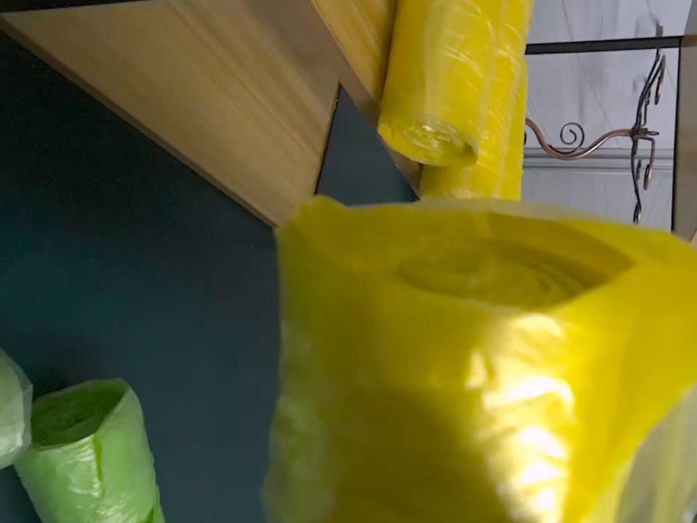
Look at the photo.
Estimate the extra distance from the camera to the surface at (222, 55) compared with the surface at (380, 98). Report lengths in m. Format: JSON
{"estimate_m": 0.154}
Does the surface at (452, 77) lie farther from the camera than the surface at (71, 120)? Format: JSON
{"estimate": false}
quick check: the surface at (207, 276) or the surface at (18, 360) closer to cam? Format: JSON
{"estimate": "surface at (18, 360)"}
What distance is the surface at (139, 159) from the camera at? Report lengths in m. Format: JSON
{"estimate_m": 0.334}
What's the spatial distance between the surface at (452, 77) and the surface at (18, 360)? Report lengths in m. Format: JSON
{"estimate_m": 0.254}
